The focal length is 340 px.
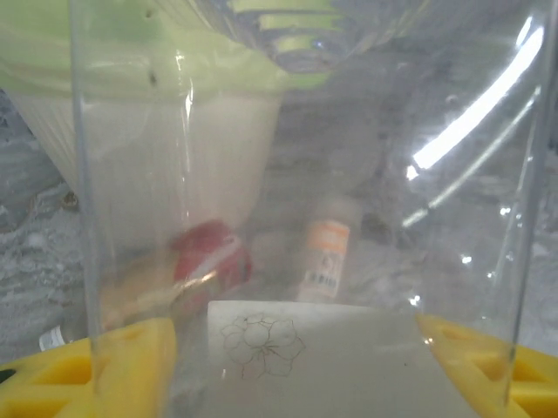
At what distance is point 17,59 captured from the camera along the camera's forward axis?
0.582 feet

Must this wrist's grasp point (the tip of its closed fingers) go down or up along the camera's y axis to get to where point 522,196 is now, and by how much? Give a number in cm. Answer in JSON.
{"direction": "up", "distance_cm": 5.3}

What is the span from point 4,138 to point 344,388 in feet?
1.860

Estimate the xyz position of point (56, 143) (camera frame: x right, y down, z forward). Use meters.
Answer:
(-0.166, -0.049, 0.248)

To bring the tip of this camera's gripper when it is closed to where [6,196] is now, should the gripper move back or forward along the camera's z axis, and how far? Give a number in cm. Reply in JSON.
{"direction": "forward", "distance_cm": 30.6}

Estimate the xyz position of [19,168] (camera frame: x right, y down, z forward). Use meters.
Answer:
(-0.332, -0.052, 0.425)

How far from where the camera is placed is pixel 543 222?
476mm

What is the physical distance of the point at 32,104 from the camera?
206mm

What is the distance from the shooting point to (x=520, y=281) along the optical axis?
408 mm

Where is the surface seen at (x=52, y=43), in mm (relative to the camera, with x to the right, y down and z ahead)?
(-115, -83, 169)

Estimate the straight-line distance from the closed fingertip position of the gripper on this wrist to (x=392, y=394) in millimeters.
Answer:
40

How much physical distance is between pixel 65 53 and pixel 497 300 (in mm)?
458

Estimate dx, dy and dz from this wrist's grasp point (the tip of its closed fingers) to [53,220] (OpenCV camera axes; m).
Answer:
(-0.263, -0.022, 0.293)

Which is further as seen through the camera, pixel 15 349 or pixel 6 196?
pixel 6 196

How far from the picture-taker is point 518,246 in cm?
43.9

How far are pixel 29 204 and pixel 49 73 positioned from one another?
0.919 feet

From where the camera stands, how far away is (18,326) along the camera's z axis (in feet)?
1.030

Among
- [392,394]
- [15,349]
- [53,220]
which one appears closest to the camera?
[392,394]

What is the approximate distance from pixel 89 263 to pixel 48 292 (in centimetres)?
4.4

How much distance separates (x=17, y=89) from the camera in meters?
0.194

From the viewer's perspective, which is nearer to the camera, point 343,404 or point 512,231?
point 343,404

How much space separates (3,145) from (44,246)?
0.611ft

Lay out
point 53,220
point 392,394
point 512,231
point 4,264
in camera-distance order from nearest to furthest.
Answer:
point 392,394, point 4,264, point 53,220, point 512,231

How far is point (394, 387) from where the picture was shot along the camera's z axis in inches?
2.28

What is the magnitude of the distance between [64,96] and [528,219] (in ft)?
1.766

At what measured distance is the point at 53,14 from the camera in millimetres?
158

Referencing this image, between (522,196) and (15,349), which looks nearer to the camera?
(15,349)
